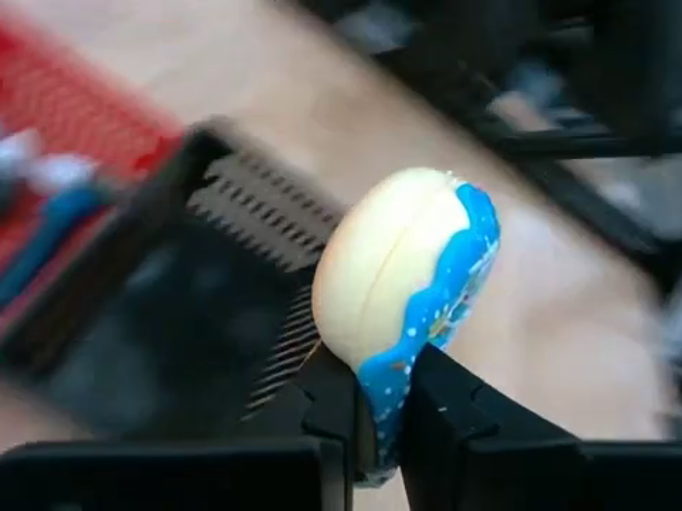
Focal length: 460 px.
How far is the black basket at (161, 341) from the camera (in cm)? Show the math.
Physical size ≈ 15.1 cm
Edges: (86, 424), (305, 183)
Apparent size = √((305 − 86)² + (424 − 183)²) = 326 px
Distance from the camera = focal length × physical size / apparent size = 460 × 15.1 / 326 = 21.3 cm
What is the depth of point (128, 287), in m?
0.227
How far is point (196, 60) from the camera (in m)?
0.343
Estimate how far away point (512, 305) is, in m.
0.377
